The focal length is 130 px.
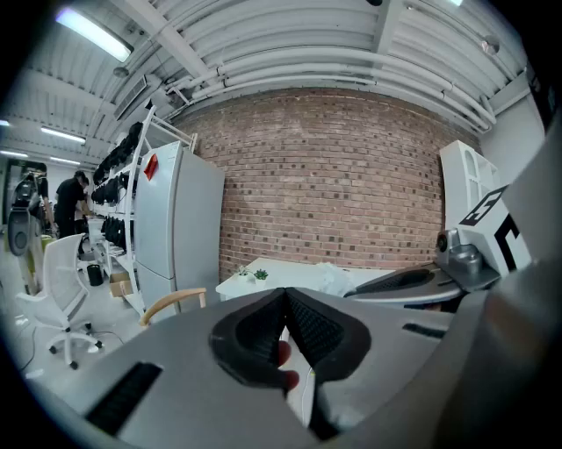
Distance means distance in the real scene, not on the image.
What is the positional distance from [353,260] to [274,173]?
1.019m

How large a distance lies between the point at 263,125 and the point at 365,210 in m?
1.242

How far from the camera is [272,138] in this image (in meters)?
1.130

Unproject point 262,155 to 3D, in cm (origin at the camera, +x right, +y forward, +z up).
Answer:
(-18.7, 115.3, 63.3)

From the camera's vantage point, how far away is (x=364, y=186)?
3.237 ft

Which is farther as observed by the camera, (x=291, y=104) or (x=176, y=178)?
(x=291, y=104)

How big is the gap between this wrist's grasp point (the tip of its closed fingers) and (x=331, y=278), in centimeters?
4.7

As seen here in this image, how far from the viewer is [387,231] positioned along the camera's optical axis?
0.950 m

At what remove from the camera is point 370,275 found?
2.804 ft

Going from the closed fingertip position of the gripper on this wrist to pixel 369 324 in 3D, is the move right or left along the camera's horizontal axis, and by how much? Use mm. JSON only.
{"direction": "right", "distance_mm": 32}

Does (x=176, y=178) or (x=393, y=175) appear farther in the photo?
(x=393, y=175)

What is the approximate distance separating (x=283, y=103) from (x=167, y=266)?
1725 millimetres

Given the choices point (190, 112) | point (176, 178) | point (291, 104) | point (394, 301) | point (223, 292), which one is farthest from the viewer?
point (190, 112)

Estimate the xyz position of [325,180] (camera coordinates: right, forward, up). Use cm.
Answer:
(36.2, 105.1, 36.1)

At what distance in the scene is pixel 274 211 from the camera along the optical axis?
1.139m

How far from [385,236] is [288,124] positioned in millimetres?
1350

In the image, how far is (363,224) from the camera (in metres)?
0.994

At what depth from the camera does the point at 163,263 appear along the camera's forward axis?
641 mm

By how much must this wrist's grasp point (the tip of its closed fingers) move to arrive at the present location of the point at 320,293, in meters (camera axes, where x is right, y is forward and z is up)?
(0.022, -0.013, -0.003)

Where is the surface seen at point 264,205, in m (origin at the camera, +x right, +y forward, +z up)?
(-0.153, 1.156, 0.155)

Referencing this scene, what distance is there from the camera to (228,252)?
1.234 metres

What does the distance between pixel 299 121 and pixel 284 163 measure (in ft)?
1.537

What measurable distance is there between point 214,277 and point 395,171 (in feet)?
6.304

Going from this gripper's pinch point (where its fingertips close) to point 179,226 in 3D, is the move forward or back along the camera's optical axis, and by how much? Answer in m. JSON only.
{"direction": "forward", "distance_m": 0.618}

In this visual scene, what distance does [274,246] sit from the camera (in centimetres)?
114.2

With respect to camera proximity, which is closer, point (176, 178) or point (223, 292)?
point (223, 292)

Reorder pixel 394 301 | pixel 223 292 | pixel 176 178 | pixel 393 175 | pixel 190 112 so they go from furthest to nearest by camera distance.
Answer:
pixel 190 112 → pixel 393 175 → pixel 176 178 → pixel 223 292 → pixel 394 301
